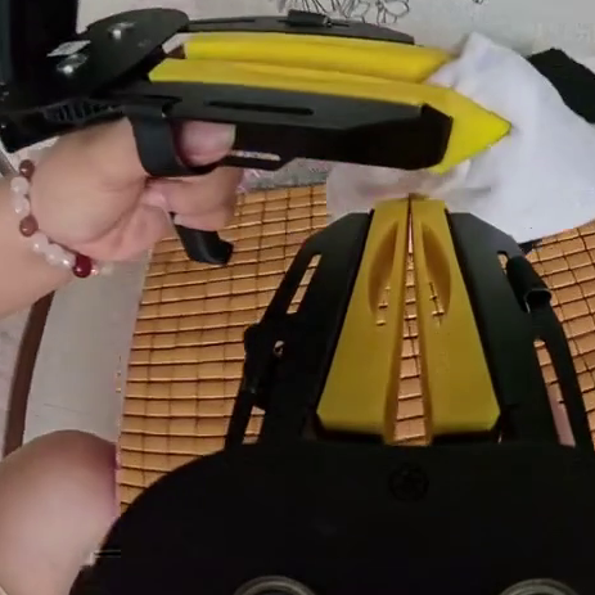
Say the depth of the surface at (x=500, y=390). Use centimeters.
approx. 6.1 centimeters
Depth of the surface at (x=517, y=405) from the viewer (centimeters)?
approx. 5.8 centimeters
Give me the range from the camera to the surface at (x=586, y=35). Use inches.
approx. 14.1 inches
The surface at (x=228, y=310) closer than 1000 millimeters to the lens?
yep
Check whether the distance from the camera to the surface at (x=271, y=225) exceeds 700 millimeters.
nope
